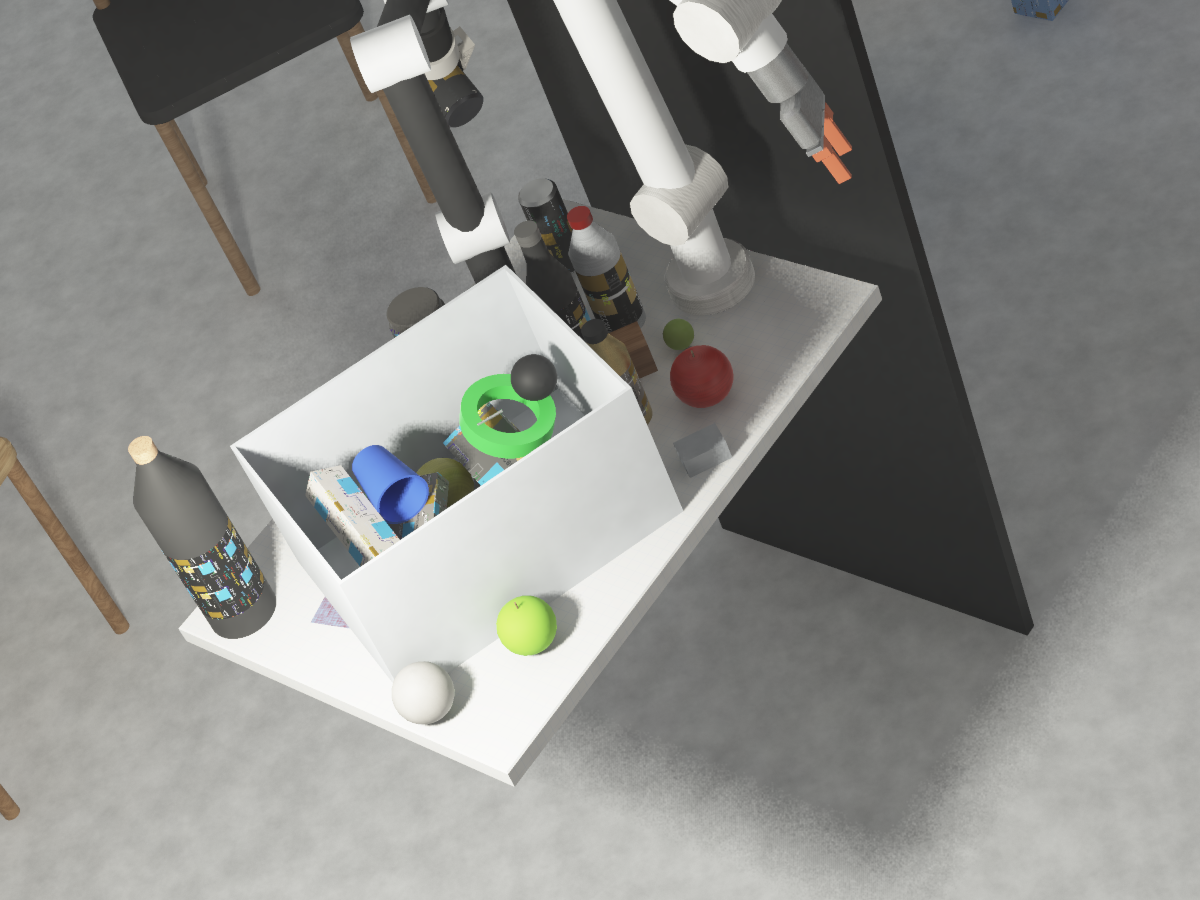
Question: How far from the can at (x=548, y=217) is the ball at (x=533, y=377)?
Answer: roughly 0.35 m

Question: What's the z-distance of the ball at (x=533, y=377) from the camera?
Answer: roughly 3.20 m

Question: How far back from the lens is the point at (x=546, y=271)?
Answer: roughly 3.31 m

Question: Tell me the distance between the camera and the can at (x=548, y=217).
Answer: roughly 3.48 m

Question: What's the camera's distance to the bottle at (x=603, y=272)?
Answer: roughly 3.36 m

